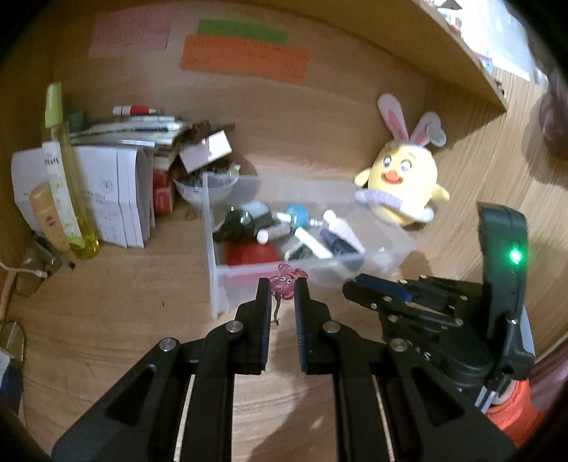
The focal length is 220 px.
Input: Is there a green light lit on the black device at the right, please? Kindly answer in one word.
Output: Yes
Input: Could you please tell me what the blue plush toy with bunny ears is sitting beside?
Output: The plush toy with bunny ears is yellow, not blue, and it sits beside the clear plastic bin.
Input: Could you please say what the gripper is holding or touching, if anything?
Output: The gripper appears to be holding a small pink openwork charm between the tips of its black fingers.
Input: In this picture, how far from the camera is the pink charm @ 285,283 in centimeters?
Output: 13.3 centimeters
